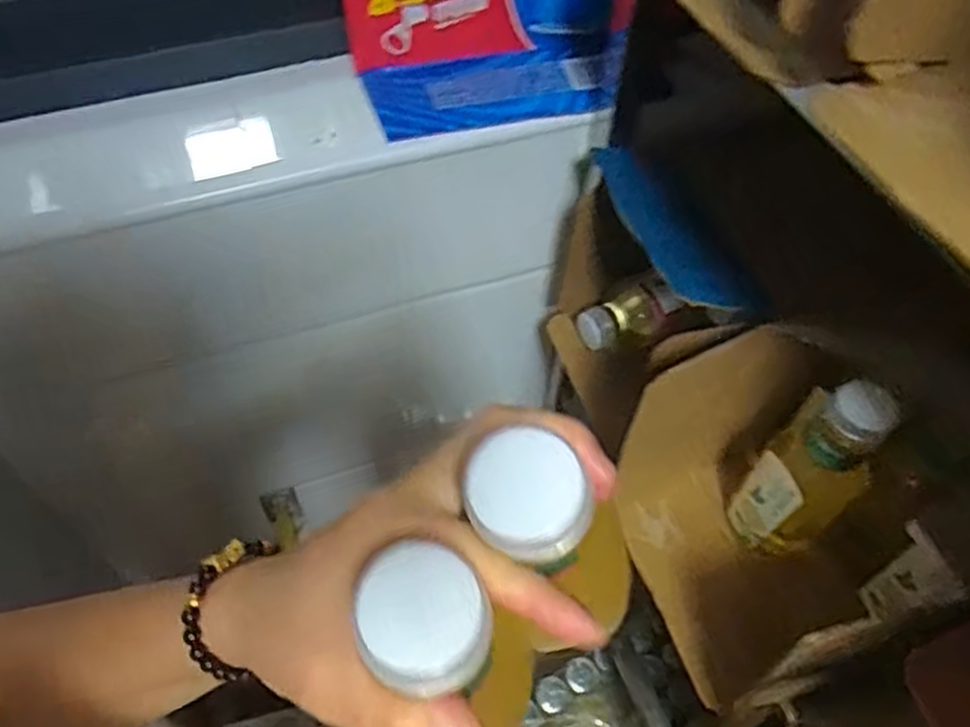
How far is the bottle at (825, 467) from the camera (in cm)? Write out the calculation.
Edges: (885, 388), (747, 547)
True size ~ 15.2 cm
Apparent size = sqrt((885 - 747)**2 + (547 - 388)**2) = 211 px
Focal length ~ 750 px
Distance = focal length * true size / apparent size = 750 * 15.2 / 211 = 54.0 cm
